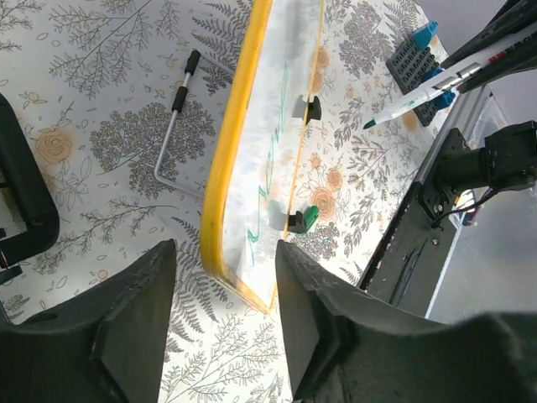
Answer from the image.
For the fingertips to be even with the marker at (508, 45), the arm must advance 3.8 inches.
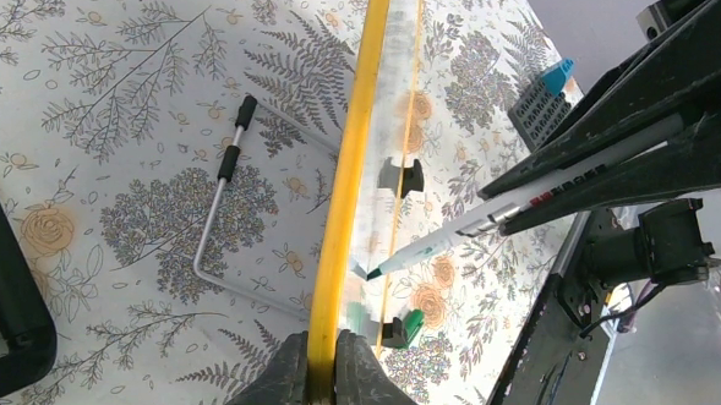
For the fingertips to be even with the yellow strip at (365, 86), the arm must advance 2.0 inches.
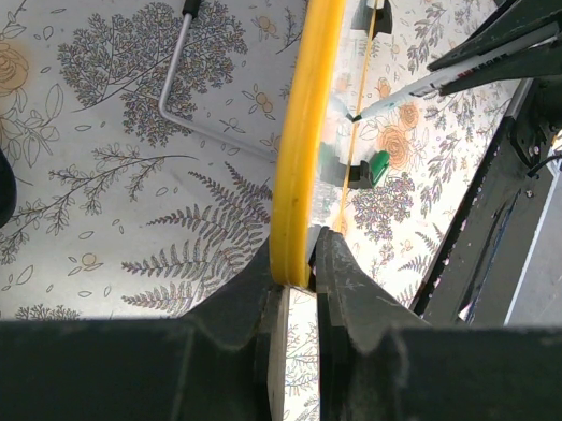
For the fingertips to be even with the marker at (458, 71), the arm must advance 5.6 inches.
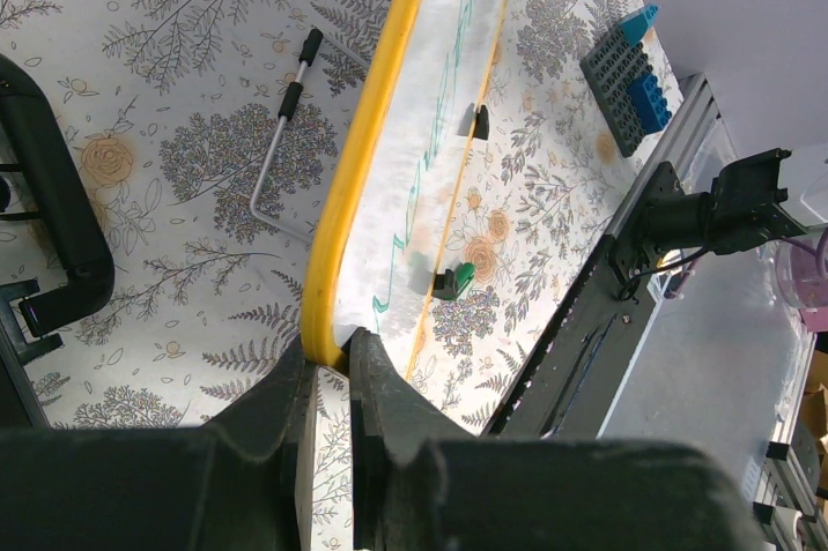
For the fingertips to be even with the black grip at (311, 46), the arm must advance 11.0 inches.
